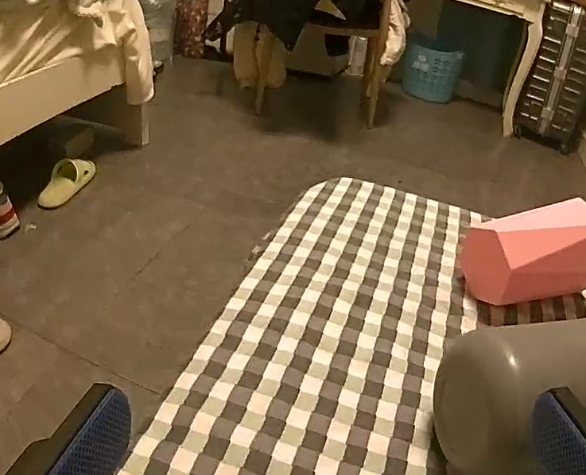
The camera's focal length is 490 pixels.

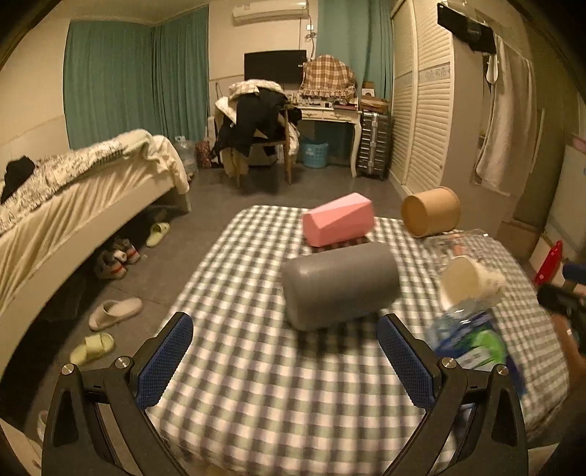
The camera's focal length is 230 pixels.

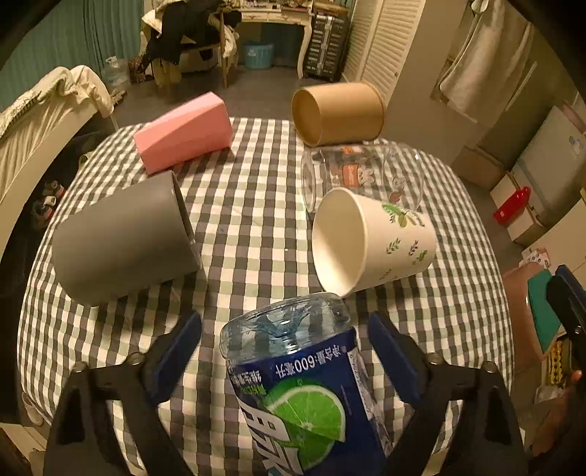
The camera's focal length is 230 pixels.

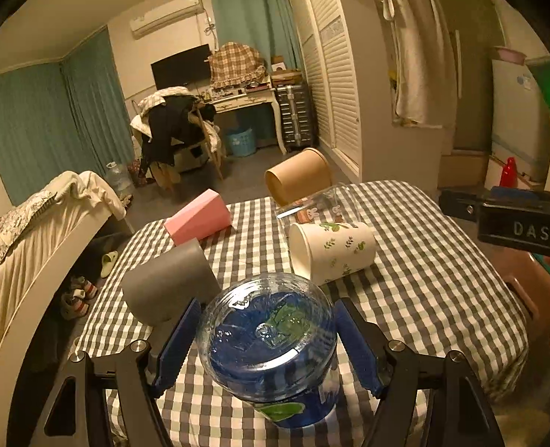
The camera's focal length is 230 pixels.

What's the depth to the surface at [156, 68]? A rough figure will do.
1986 mm

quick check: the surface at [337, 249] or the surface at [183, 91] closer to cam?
The surface at [337, 249]

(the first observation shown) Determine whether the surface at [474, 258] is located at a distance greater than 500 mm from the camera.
No

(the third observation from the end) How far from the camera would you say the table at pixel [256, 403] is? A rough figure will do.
147 mm

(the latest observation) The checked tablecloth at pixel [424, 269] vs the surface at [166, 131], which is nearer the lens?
The checked tablecloth at pixel [424, 269]

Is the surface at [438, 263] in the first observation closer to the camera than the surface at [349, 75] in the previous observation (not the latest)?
Yes

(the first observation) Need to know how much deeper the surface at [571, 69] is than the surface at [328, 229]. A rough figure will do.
1529 mm

